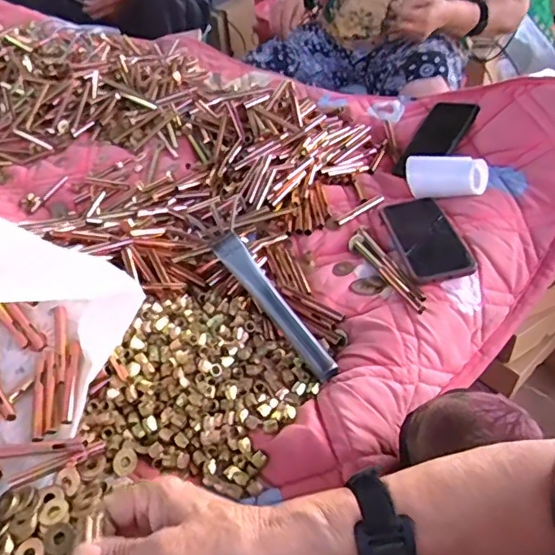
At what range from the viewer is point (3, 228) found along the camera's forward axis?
21.24 inches

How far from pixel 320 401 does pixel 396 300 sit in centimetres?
15.6

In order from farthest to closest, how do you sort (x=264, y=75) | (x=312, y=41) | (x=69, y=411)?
(x=312, y=41)
(x=264, y=75)
(x=69, y=411)

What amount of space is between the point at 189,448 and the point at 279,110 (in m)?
0.554

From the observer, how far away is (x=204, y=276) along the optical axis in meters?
0.698

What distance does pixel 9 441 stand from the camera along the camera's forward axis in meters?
0.504

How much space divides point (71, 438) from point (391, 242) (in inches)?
16.72

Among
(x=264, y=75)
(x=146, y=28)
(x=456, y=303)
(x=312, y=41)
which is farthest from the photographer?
(x=146, y=28)

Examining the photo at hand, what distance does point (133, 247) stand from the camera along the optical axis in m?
0.691

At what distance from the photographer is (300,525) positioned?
332 mm

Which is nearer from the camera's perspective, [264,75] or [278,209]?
[278,209]

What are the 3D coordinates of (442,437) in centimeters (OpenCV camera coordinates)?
(12.8, 12.4, 42.0)

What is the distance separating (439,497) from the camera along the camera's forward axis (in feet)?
1.120

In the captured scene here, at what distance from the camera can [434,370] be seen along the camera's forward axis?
575 mm

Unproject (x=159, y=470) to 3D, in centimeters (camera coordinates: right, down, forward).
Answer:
(-11.1, 18.2, 51.0)

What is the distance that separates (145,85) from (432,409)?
2.607 ft

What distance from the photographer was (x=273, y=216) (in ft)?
2.396

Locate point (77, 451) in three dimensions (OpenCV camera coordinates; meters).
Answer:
(-0.182, 0.158, 0.494)

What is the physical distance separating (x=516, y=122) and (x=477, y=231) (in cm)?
19.6

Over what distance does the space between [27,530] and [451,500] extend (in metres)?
0.345

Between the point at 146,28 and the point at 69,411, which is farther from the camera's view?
the point at 146,28

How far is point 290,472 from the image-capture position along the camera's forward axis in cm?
49.3

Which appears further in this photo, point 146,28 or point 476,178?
point 146,28
